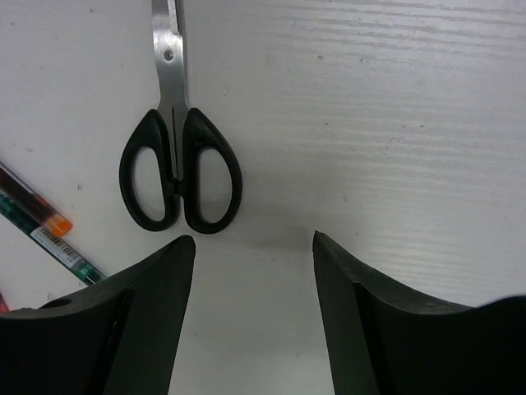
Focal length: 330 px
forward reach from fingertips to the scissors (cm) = 4.9
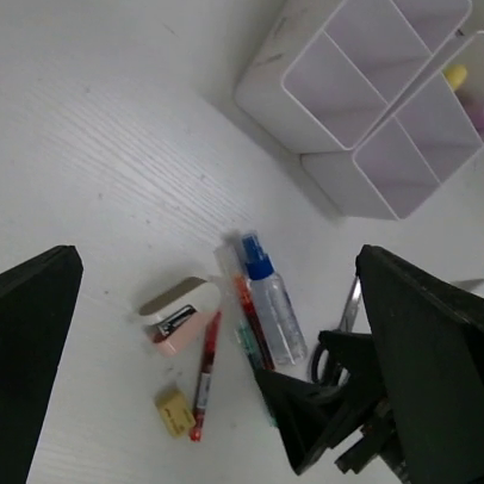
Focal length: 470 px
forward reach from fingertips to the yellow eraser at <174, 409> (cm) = 2.7
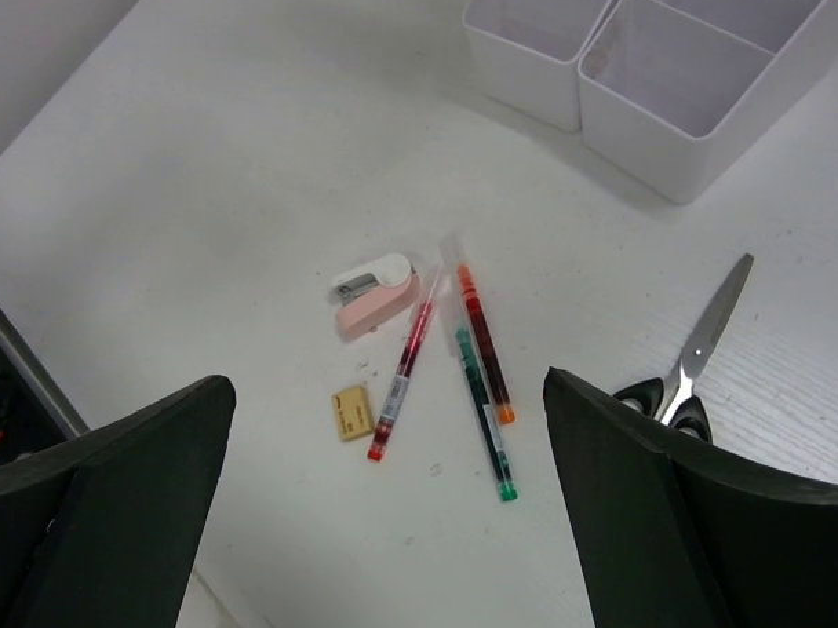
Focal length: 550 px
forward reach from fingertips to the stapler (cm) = 17.3
